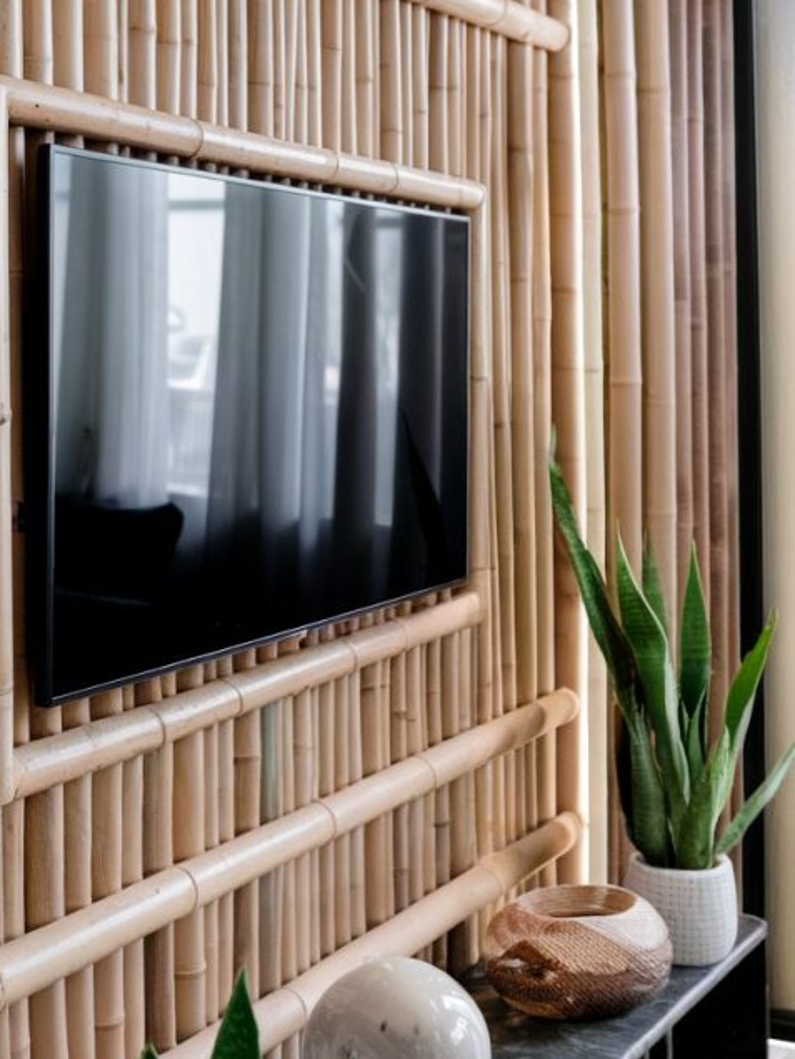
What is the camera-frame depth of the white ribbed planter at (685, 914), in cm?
268.6
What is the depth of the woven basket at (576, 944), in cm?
238.1
